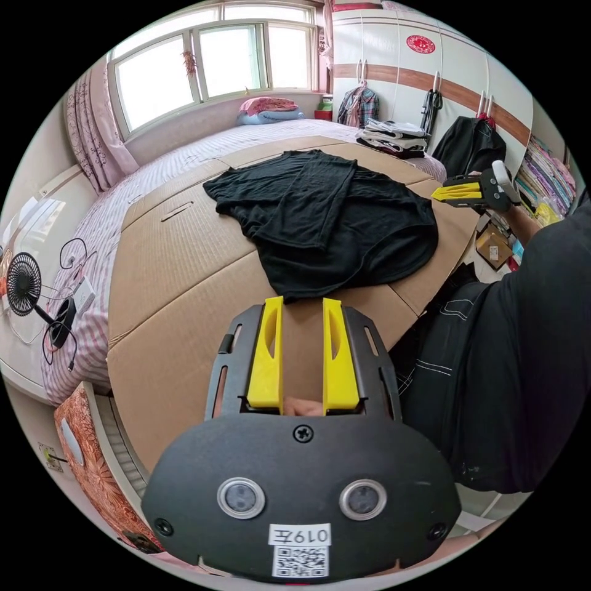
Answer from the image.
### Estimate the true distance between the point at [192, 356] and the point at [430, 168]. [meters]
1.422

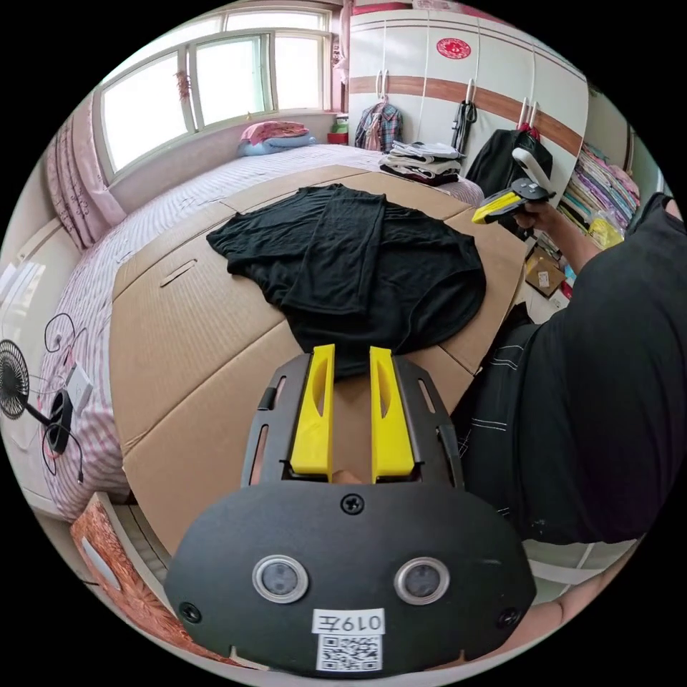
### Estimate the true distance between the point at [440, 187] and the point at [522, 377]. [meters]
1.040

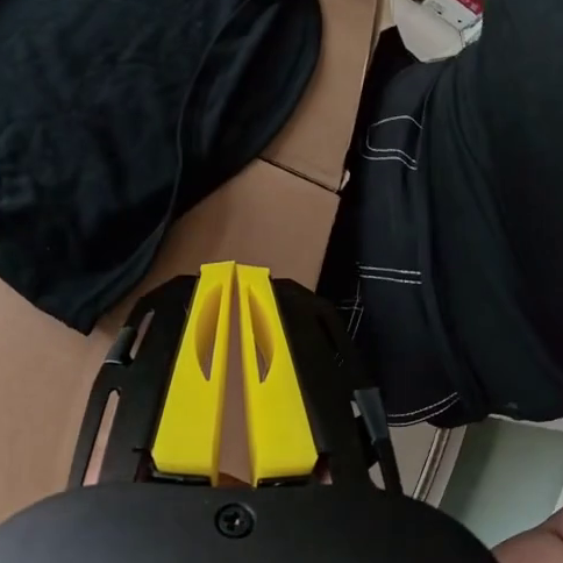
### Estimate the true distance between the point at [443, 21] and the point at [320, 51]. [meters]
2.148

